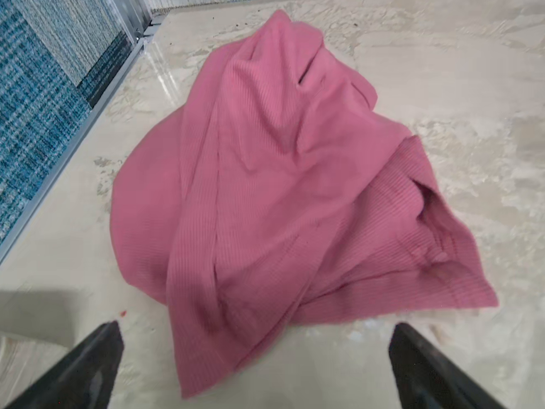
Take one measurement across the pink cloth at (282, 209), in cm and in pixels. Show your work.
Physical size ≈ 18.9 cm
Endpoints: (132, 284), (420, 141)
Apparent size = √((420 - 132)² + (284 - 141)²) = 322 px
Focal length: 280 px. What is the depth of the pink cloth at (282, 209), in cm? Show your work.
Distance = focal length × physical size / apparent size = 280 × 18.9 / 322 = 16.4 cm
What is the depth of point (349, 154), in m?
0.165
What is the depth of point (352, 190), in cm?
15.7
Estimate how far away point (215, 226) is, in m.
0.144
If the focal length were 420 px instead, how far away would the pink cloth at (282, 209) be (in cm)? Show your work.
Distance = focal length × physical size / apparent size = 420 × 18.9 / 322 = 24.7 cm
